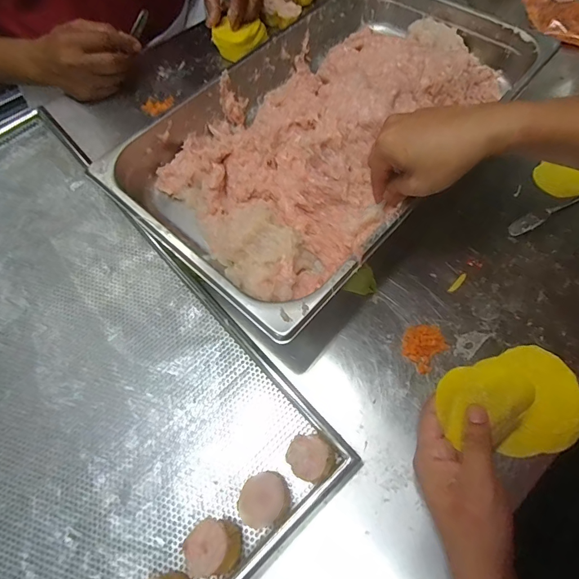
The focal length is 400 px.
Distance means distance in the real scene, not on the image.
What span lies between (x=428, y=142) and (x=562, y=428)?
0.287 metres

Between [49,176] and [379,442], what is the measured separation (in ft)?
1.716

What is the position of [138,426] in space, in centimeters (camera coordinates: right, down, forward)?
(-14.3, 13.1, 40.8)

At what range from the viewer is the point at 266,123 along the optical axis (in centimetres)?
45.5

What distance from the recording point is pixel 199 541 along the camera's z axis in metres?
0.332

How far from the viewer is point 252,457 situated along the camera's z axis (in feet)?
1.252

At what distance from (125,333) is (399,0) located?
611mm

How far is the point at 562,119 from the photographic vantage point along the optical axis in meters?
0.295

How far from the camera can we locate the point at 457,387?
0.310 m

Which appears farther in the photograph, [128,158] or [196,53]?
[196,53]

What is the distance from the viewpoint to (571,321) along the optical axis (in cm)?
38.4

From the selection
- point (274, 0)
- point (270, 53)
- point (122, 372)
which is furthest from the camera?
point (274, 0)

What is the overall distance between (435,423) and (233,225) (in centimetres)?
29.0

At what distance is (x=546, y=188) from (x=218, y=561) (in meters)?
0.514

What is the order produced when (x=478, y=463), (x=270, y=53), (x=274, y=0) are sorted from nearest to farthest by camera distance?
(x=478, y=463) < (x=270, y=53) < (x=274, y=0)

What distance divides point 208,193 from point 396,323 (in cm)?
27.1

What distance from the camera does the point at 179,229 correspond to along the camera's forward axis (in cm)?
49.5

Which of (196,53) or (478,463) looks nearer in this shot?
(478,463)

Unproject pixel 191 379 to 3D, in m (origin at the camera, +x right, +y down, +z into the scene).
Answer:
(-0.096, 0.090, 0.416)

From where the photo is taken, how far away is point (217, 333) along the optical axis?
1.412 ft

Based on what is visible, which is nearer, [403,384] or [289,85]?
[403,384]

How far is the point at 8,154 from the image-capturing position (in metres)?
0.573

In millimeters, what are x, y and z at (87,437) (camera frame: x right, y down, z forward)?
(-190, 140, 410)
